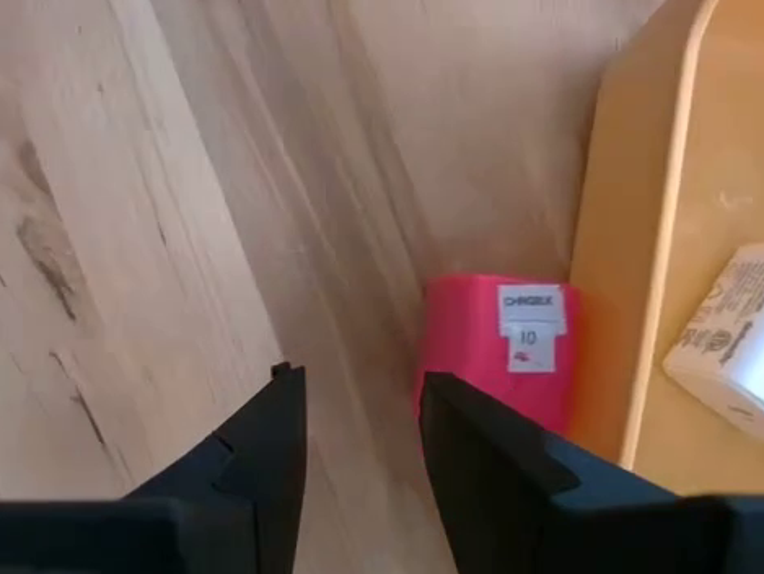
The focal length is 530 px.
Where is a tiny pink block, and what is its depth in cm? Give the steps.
Pixel: (500, 353)
Edge pixels: (422, 342), (576, 359)
Span in the image = √((576 − 422)² + (359 − 342)²) = 155 px
Actual span ≈ 3.9 cm
Distance = focal length × actual span ÷ span in the image = 530 × 3.9 ÷ 155 = 13.3 cm
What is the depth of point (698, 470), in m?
0.16
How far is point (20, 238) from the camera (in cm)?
14.2
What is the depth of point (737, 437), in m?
0.16
